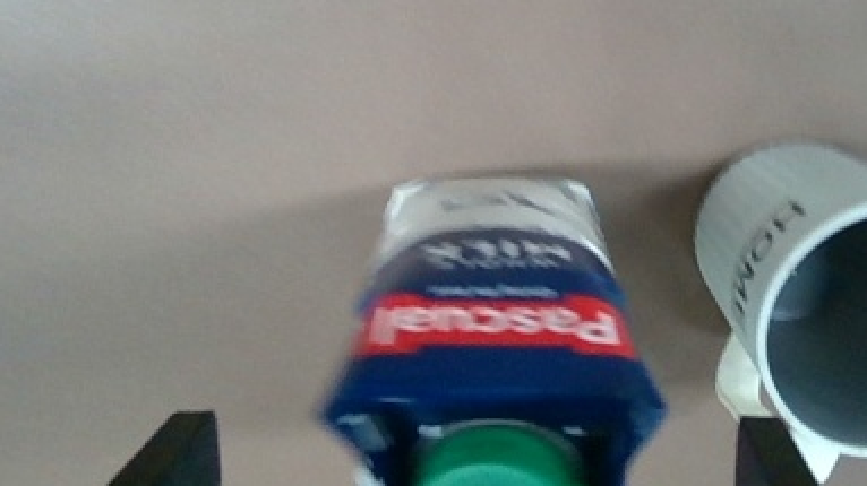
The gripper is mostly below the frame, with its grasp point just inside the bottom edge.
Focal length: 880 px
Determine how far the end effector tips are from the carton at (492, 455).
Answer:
The carton at (492, 455) lies roughly 0.4 inches from the fingertips.
